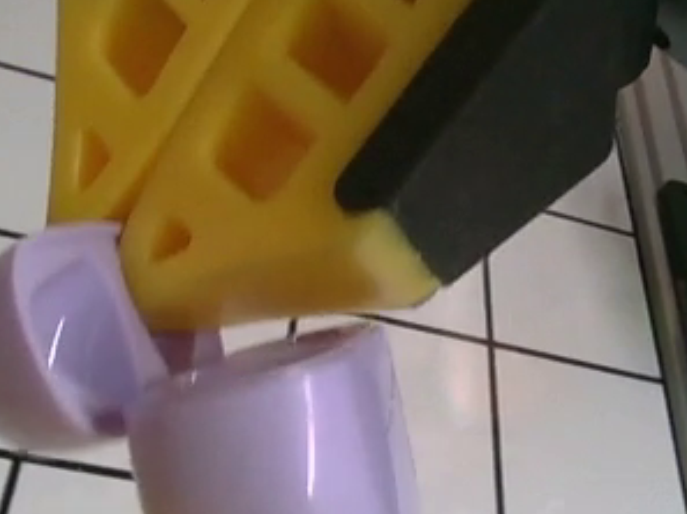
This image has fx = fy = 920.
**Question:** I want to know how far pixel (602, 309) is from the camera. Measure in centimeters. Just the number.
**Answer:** 48.8

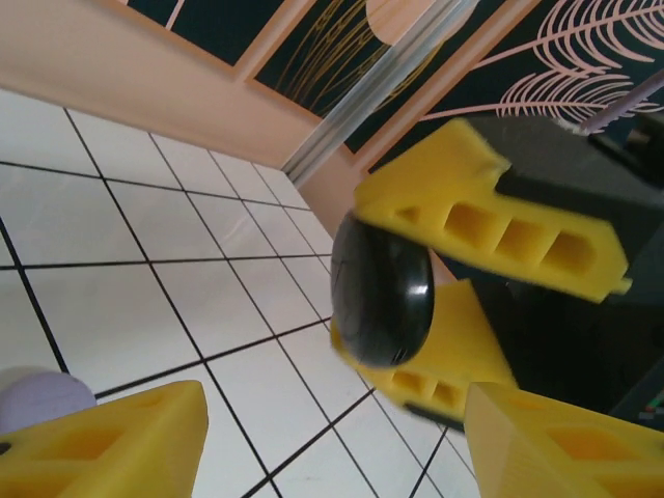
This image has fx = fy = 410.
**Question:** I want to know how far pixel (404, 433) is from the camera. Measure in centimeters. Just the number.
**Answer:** 46.7

